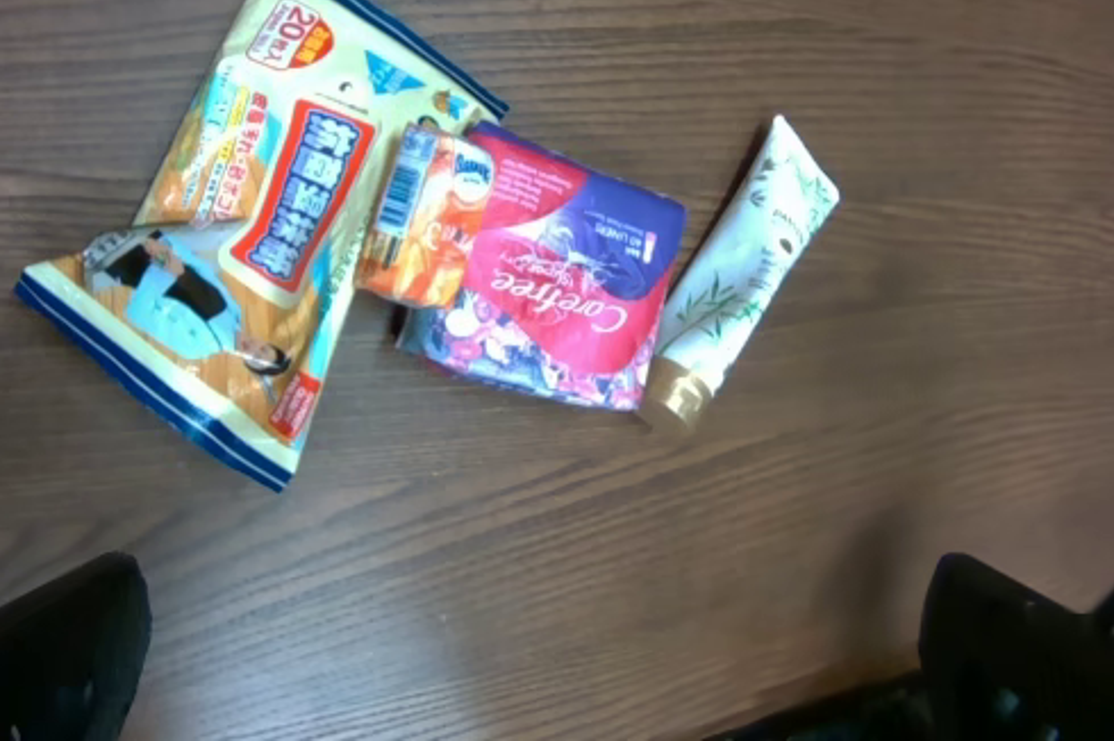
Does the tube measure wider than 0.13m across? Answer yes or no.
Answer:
no
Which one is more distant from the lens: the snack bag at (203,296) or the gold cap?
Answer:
gold cap
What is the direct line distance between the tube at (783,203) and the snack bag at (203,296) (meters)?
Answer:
0.342
